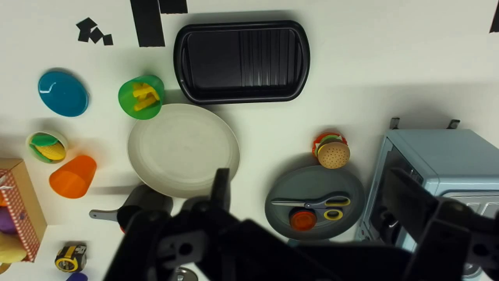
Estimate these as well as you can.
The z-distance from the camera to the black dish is 559mm.
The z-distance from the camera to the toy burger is 602mm.
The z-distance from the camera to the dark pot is 666mm.
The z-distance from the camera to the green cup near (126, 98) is 533mm.
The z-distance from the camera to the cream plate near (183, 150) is 662mm.
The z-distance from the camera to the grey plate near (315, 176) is 694mm.
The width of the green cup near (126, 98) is 81mm.
